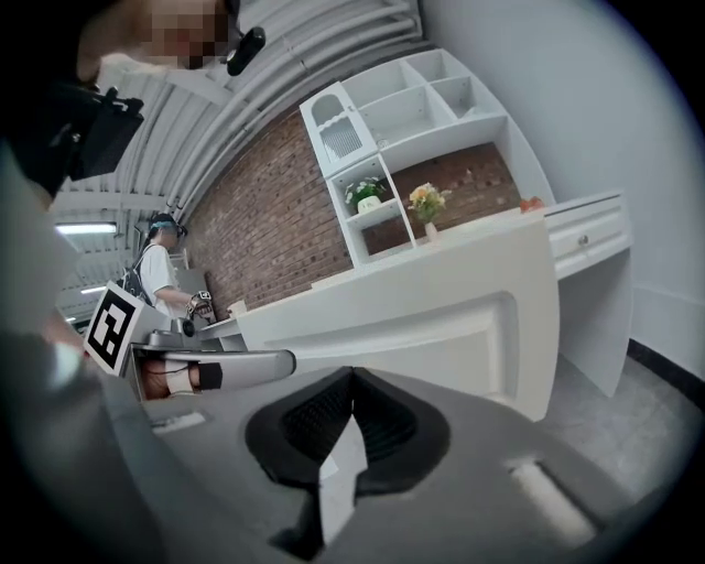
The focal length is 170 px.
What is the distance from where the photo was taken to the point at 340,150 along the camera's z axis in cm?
70.0

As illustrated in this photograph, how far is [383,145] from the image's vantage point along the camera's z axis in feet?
2.37

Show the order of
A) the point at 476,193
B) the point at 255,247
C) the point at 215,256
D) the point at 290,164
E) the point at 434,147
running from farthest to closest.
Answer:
the point at 215,256
the point at 255,247
the point at 290,164
the point at 476,193
the point at 434,147

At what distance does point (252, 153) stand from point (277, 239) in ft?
3.47

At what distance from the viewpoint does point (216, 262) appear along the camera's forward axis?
1.66m

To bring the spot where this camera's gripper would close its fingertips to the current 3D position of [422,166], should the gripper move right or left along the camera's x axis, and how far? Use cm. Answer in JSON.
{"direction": "right", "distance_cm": 42.3}

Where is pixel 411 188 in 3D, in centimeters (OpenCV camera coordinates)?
(34.5, -57.6, 90.2)

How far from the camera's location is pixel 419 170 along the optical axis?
86.6 centimetres

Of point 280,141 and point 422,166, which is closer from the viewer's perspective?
point 422,166

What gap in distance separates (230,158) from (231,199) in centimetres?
60.3

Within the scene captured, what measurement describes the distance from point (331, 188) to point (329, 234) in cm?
39.9

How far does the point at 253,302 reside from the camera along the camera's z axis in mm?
1490

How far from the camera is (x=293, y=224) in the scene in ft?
4.01

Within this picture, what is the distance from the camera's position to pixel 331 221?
3.673 ft

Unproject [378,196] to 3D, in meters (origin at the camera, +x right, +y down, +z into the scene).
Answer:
(0.118, -0.434, 0.770)

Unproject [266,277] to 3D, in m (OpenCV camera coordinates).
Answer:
(-0.800, -0.056, 1.389)

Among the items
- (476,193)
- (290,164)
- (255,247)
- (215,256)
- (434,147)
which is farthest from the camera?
(215,256)

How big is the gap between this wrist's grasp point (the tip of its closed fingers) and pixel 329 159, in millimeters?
929

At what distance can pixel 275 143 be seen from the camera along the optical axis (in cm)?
119.1

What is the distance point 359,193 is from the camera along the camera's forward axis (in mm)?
756

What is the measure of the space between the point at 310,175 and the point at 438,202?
967 mm

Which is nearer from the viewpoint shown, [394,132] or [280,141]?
[394,132]

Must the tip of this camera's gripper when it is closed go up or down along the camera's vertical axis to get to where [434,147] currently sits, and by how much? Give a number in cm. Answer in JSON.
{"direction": "up", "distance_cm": 76.7}

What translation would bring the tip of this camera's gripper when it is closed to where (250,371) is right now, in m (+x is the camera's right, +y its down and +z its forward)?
(-0.077, 0.018, 0.005)

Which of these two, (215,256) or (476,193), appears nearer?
(476,193)

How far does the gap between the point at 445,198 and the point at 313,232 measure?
913mm

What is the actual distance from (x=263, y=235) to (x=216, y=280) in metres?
1.04
